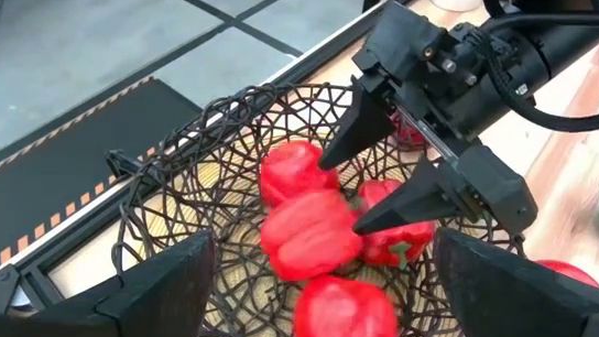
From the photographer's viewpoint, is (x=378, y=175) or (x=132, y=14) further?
(x=132, y=14)

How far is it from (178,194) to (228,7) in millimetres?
2295

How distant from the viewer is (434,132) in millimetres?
246

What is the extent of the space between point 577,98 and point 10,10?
3.10 metres

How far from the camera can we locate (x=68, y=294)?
13.53 inches

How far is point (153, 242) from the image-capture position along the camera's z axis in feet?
1.01

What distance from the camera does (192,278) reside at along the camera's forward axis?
0.284 ft

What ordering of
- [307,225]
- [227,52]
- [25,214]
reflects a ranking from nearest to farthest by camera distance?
[307,225] → [25,214] → [227,52]

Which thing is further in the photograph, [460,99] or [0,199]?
[0,199]

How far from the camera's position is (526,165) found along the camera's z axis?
448 mm

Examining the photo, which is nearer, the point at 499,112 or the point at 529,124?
the point at 499,112

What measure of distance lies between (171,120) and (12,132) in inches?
29.91

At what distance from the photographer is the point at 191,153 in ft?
1.14

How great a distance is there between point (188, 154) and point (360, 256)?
0.626 ft

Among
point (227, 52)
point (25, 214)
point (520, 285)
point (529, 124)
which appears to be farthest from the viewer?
point (227, 52)

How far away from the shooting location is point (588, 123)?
0.21 metres

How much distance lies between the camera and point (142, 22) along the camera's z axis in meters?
2.23

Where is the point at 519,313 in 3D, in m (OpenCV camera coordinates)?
(0.043, 0.029, 0.070)

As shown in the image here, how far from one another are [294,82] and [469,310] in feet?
1.56

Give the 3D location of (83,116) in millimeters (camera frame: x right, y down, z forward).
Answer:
(-1047, -253, 1699)

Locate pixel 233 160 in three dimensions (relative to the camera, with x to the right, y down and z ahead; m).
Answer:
(-0.074, -0.009, 0.403)

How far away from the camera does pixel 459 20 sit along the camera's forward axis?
0.66 m

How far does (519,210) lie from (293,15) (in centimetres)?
228.1
